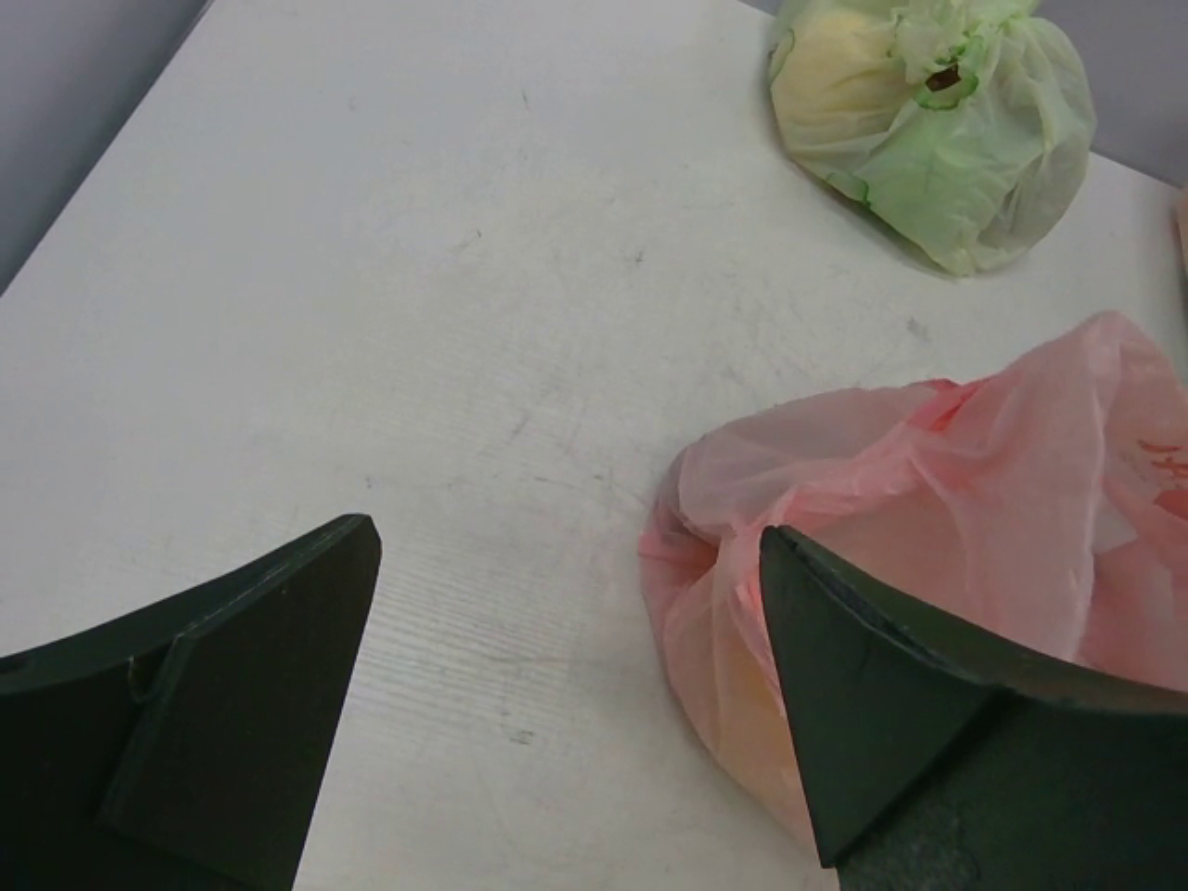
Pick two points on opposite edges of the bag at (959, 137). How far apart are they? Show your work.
Real span ≈ 19.0 cm
Endpoints: (782, 137), (1092, 137)
Apparent span = 1092 - 782 = 310 px
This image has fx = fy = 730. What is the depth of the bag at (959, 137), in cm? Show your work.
Depth = focal length * real span / apparent span = 730 * 19.0 / 310 = 44.7 cm
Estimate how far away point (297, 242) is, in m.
0.382
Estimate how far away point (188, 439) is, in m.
0.330
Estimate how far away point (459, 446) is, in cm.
36.2
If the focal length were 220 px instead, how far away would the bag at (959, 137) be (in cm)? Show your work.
Depth = focal length * real span / apparent span = 220 * 19.0 / 310 = 13.5 cm
